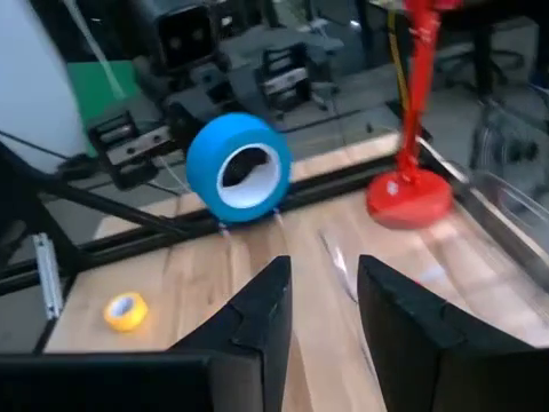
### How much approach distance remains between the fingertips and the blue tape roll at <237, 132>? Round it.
11 centimetres

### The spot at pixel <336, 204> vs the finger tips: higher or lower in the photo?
Higher

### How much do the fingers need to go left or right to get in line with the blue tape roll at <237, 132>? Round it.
Left: 4 centimetres

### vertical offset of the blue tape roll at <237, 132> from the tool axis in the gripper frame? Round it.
Up: 2 centimetres

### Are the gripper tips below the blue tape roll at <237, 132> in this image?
Yes

